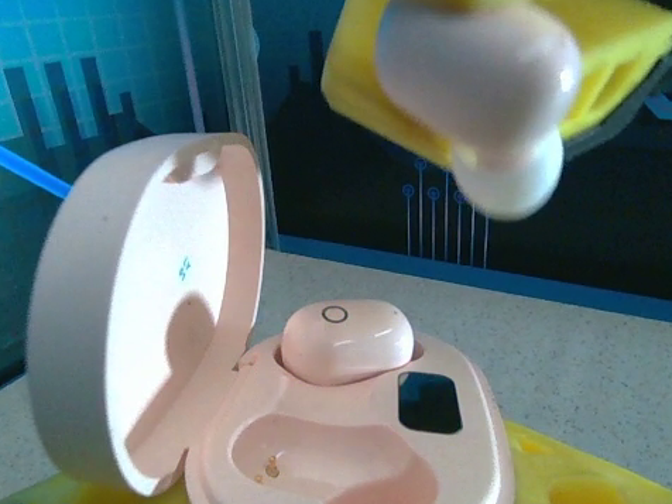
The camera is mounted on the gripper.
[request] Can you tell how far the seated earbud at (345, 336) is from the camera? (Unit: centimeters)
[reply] 8.1 centimeters.
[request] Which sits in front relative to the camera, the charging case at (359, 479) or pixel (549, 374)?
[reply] The closer one is the charging case at (359, 479).
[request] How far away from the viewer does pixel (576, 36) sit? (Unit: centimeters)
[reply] Roughly 7.5 centimeters.
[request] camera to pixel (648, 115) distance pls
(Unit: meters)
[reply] Looks like 0.565 meters.
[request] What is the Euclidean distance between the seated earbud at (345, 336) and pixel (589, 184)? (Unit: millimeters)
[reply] Roughly 620 millimeters.
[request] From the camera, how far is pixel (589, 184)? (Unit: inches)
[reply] Its depth is about 24.5 inches.
